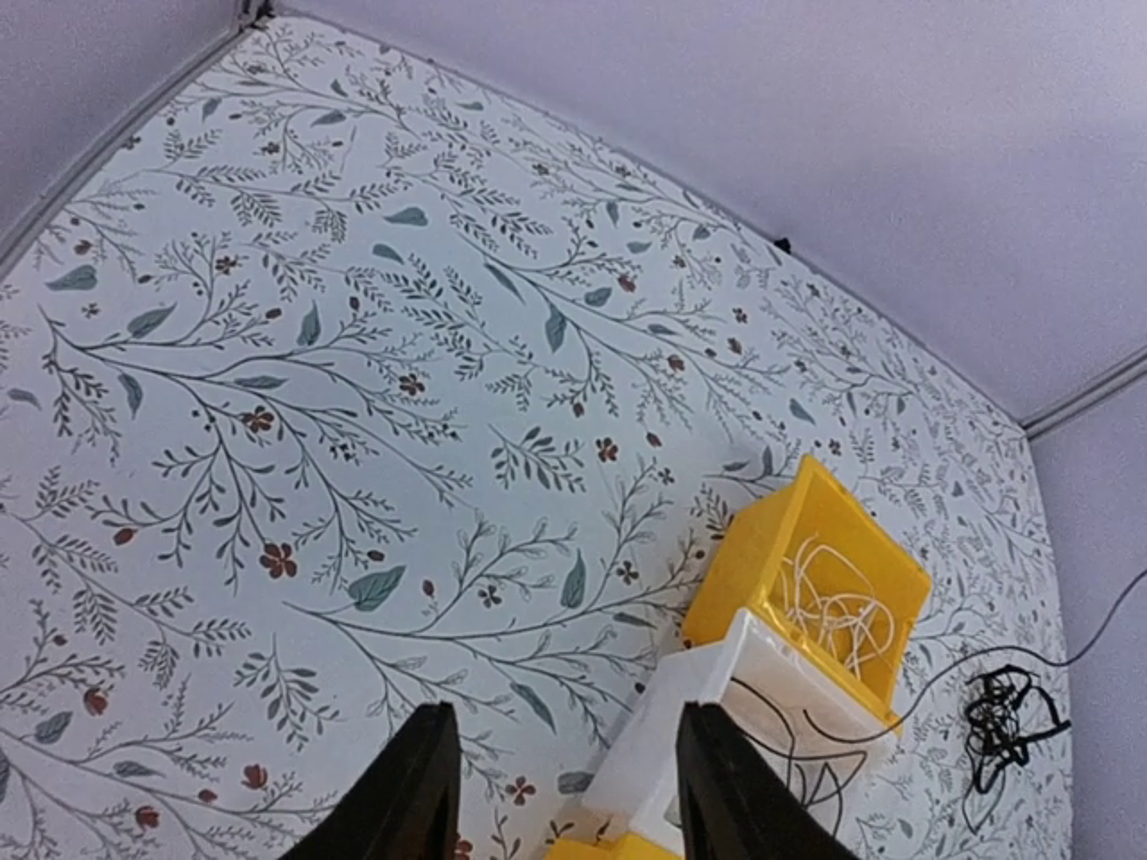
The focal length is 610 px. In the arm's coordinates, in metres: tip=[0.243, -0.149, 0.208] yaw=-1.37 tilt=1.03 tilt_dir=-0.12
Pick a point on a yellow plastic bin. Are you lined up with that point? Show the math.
Yellow plastic bin: at (814, 511)
Going straight down, the gripper lands at: (367, 721)
Offset right in the picture: about 0.246 m
Offset up in the picture: about 0.125 m
Picture right, in the arm's axes = (cos(yaw), sin(yaw)) = (cos(-1.37), sin(-1.37)) = (0.199, -0.980)
Picture up, in the arm's axes = (-sin(yaw), cos(yaw)) = (0.980, 0.199)
Move = offset right * picture right + offset up * picture up = 0.246 * (0.199, -0.980) + 0.125 * (0.980, 0.199) = (0.171, -0.216) m
Goal = tip + move = (0.243, -0.149) + (0.171, -0.216) = (0.414, -0.365) m
Distance to move = sqrt(0.171^2 + (-0.216)^2) = 0.275 m
Lined up (within 0.02 m)? 0.275 >= 0.02, so no
